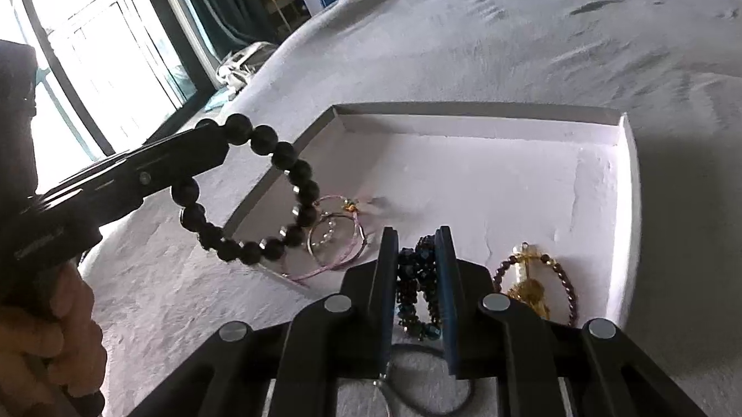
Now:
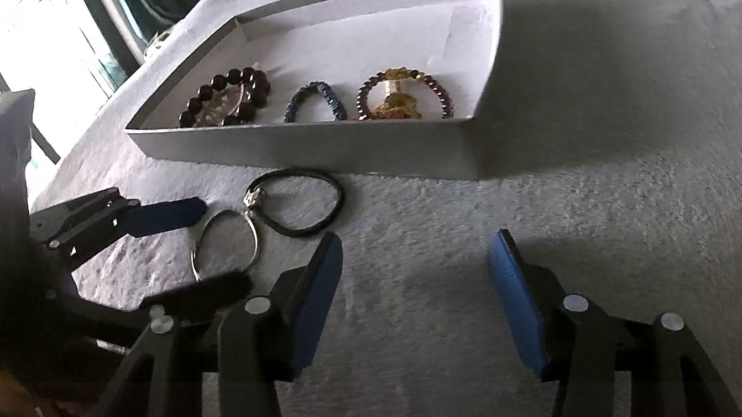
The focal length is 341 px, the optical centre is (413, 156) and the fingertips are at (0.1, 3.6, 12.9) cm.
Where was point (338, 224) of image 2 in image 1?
[468, 412]
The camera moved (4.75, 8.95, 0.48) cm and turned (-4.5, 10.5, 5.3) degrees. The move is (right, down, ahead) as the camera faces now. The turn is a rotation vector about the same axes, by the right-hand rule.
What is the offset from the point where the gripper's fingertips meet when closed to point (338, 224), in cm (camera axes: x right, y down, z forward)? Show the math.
Same point in image 1: (468, 412)
Lens distortion: too large to triangulate
Depth ≈ 14.8 cm
Right of the camera ≈ -3.3 cm
Down from the camera ≈ 3.1 cm
Offset = (right, down, depth) - fingertips = (-3.3, 3.1, 14.8) - (0.1, 3.6, 12.9) = (-3.4, -0.5, 1.9) cm
Between the fingers? no
